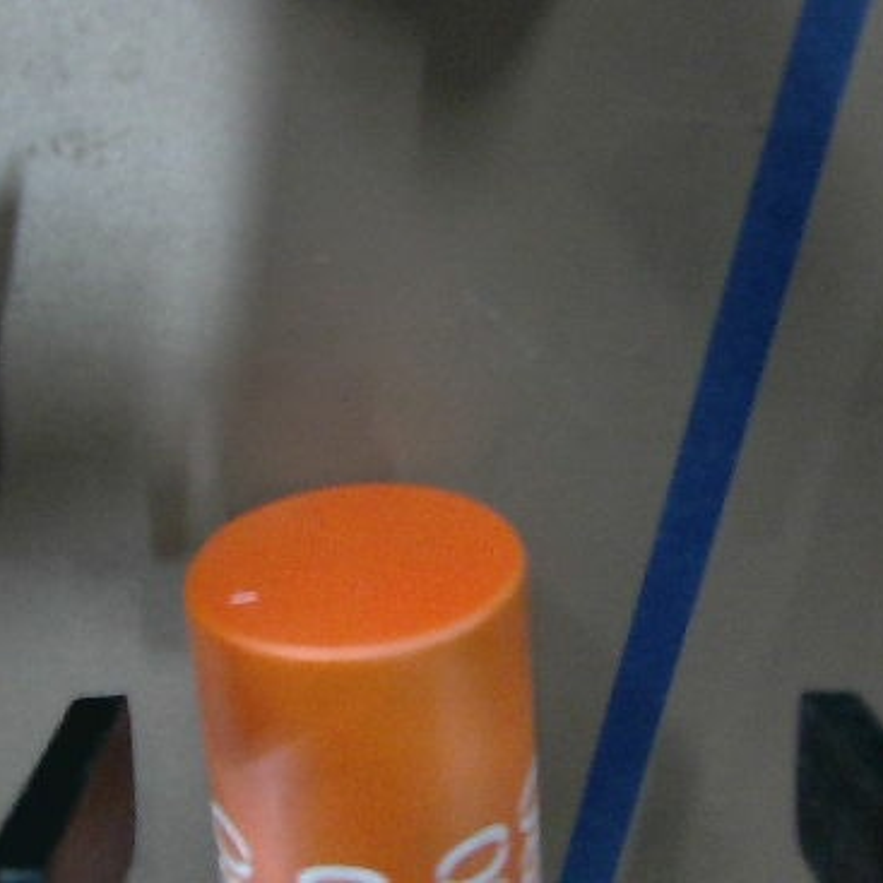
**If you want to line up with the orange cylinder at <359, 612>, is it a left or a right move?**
left

